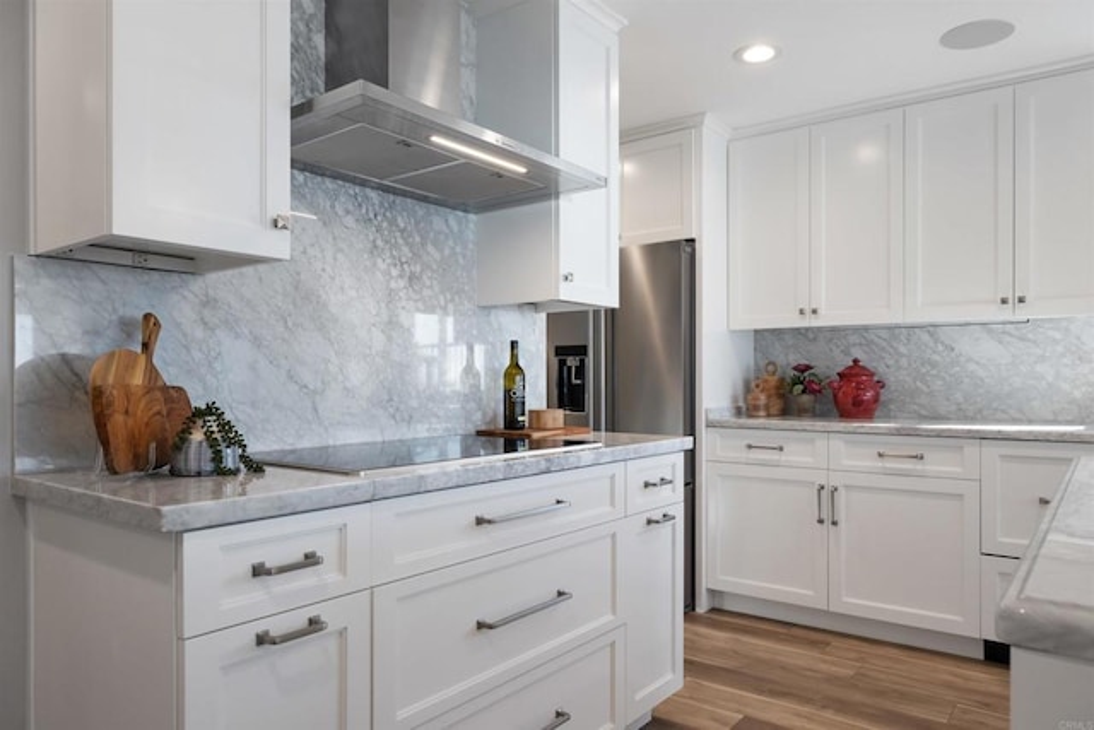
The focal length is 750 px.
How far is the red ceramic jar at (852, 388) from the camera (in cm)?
361.5
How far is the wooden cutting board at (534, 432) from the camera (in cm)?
248.8
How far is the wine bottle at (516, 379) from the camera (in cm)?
261.4
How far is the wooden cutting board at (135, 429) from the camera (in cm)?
152.3
